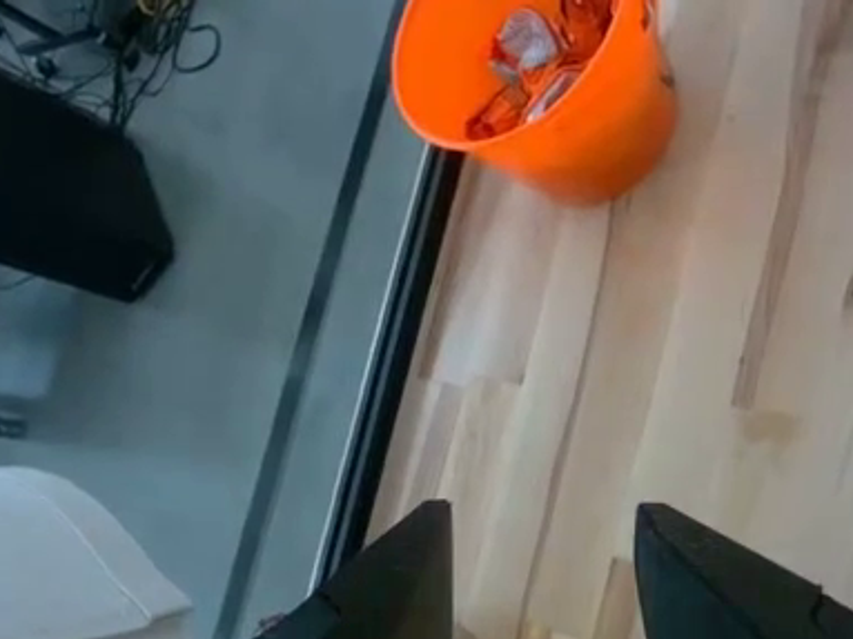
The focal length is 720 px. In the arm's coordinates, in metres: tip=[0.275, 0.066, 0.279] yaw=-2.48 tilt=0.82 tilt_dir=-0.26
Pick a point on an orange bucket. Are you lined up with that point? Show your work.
Orange bucket: at (591, 145)
Going straight down, the gripper lands at: (836, 585)
Gap right in the picture: about -0.081 m
Gap up in the picture: about 0.228 m
Picture right, in the arm's axes = (cos(yaw), sin(yaw)) = (cos(-2.48), sin(-2.48)) = (-0.789, -0.614)
Picture up, in the arm's axes = (-sin(yaw), cos(yaw)) = (0.614, -0.789)
Move = gap right * picture right + gap up * picture up = -0.081 * (-0.789, -0.614) + 0.228 * (0.614, -0.789) = (0.204, -0.130) m
Goal = tip + move = (0.275, 0.066) + (0.204, -0.130) = (0.479, -0.064) m
Length of the move = sqrt(0.204^2 + (-0.130)^2) = 0.242 m
Lined up (within 0.02 m)? 0.242 >= 0.02, so no
